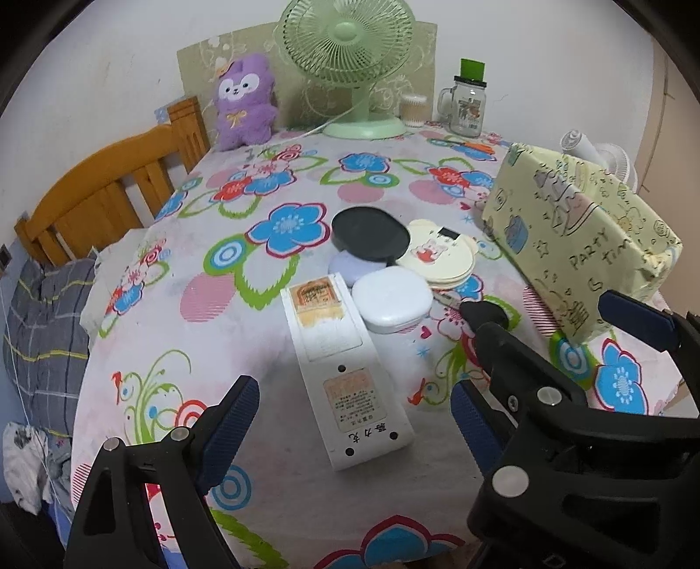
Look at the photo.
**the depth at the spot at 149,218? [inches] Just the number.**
23.5

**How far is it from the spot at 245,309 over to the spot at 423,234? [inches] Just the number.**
6.4

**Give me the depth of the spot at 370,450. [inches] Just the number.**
4.6

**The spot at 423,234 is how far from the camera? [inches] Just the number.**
8.9

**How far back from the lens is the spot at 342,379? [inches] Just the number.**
5.4

